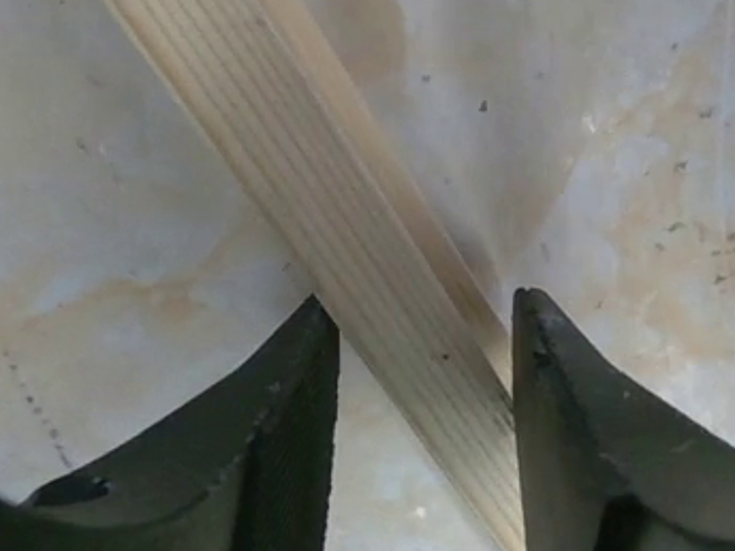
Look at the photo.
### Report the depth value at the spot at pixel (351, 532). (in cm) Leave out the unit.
17.7

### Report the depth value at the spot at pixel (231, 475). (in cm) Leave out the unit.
7.9

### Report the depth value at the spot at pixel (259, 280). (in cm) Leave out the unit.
15.0

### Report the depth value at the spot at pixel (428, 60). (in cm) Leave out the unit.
13.8

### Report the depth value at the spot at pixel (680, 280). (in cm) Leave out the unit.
16.4

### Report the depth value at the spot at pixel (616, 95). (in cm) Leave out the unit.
14.6

